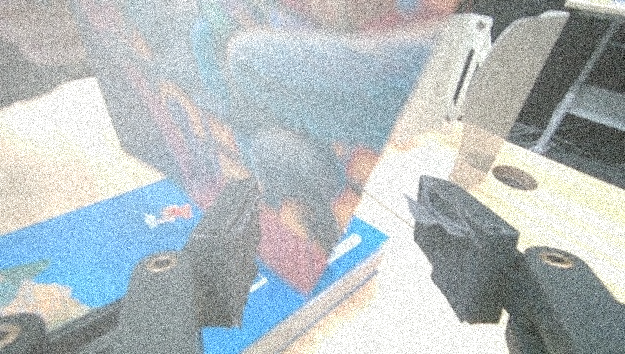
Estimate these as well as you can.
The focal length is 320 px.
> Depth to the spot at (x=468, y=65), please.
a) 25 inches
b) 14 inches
b)
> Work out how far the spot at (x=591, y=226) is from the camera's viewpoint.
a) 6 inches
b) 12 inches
b)
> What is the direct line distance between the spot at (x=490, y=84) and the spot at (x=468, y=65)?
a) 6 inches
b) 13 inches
a)
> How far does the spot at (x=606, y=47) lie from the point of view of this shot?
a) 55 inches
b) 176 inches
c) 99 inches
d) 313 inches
a)
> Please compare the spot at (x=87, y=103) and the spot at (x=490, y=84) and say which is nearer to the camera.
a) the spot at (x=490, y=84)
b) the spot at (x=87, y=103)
a)
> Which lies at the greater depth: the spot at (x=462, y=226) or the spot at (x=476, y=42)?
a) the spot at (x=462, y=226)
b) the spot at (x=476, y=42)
b)
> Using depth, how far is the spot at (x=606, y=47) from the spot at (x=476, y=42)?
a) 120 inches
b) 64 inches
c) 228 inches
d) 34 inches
b)
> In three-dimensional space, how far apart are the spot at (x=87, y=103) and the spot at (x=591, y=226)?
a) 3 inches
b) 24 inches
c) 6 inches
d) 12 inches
b)
